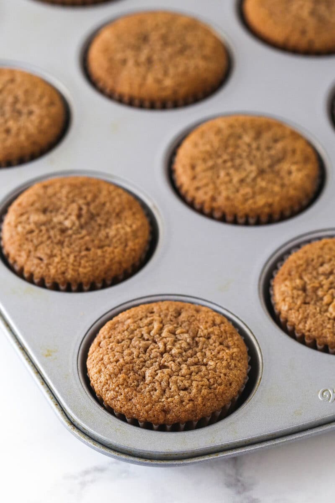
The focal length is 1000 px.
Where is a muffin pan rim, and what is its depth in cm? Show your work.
Position in the image: (181, 298)
Edge pixels: (84, 334), (261, 351)
Apparent size = sqrt((261 - 84)^2 + (351 - 334)^2) = 178 px
True size: about 7.3 cm
Distance from the camera = focal length * true size / apparent size = 1000 * 7.3 / 178 = 41.0 cm
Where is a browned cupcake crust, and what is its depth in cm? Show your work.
Position in the image: (168, 362)
Edge pixels: (87, 364), (246, 359)
Apparent size = sqrt((246 - 87)^2 + (364 - 359)^2) = 159 px
True size: about 6.3 cm
Distance from the camera = focal length * true size / apparent size = 1000 * 6.3 / 159 = 39.6 cm
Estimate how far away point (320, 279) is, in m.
0.42
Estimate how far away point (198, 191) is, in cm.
46.1
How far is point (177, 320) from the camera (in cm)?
40.9
